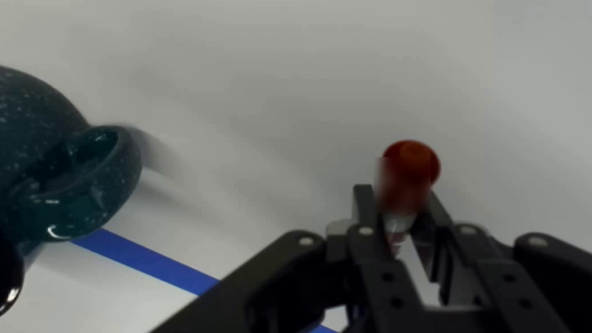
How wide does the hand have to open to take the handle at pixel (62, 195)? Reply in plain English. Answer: The span of the handle at pixel (62, 195) from edge to edge is 2.7 in.
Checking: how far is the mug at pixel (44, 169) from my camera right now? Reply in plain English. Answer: From where the picture was taken, the mug at pixel (44, 169) is about 7.7 in away.
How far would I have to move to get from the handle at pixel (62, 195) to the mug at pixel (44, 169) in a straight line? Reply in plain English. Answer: The handle at pixel (62, 195) and the mug at pixel (44, 169) are 1.1 in apart.
